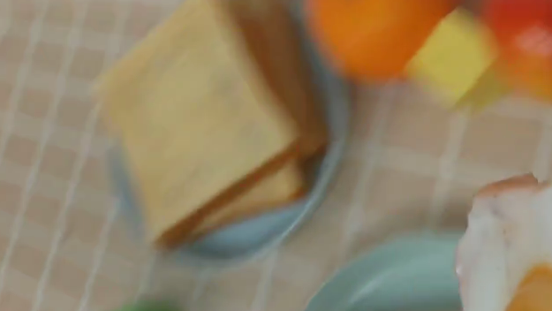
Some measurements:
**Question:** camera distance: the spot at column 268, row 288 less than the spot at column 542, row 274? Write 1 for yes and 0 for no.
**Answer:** 0

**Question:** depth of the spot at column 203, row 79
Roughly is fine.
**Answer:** 45 cm

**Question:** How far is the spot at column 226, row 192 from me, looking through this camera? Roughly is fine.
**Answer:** 44 cm

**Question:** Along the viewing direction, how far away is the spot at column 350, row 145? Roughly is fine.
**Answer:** 45 cm

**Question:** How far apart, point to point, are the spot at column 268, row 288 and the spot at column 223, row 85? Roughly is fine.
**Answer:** 12 cm

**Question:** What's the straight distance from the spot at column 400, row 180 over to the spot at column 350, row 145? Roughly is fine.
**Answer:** 4 cm

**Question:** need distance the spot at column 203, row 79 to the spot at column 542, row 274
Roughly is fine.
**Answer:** 33 cm

